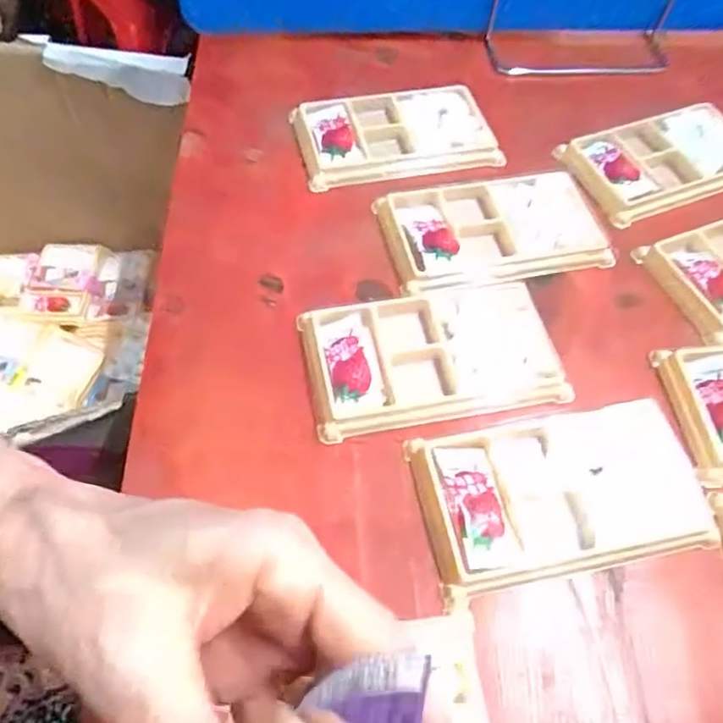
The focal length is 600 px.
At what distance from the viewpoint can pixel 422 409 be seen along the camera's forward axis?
31.3 centimetres

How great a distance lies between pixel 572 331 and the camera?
35.6 centimetres

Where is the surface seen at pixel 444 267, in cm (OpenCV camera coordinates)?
(5.0, -5.7, 36.1)

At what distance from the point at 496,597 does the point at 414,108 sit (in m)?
0.34

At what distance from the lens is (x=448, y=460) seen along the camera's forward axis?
0.30 m

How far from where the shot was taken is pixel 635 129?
447 millimetres

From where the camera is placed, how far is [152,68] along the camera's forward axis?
1.835 feet

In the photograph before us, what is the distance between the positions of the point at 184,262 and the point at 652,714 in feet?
1.08

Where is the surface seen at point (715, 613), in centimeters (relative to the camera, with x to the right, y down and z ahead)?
(16.2, 11.6, 27.5)

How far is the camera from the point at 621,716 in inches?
10.04

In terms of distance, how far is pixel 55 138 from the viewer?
25.90 inches

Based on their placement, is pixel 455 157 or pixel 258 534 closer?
pixel 258 534

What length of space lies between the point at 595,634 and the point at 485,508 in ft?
0.23

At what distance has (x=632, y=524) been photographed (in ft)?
0.94

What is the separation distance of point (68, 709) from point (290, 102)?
0.40 m

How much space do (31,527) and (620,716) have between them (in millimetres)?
245

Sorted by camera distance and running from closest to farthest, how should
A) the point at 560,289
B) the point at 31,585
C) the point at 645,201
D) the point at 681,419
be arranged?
1. the point at 31,585
2. the point at 681,419
3. the point at 560,289
4. the point at 645,201

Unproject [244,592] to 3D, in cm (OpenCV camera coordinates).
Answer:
(-2.8, 5.5, 14.4)

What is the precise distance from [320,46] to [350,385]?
1.027 ft

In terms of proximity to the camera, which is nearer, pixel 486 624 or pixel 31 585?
pixel 31 585

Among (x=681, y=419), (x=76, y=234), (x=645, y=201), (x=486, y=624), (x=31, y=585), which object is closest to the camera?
(x=31, y=585)

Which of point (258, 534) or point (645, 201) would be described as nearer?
point (258, 534)

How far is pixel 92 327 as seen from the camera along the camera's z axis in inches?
27.55
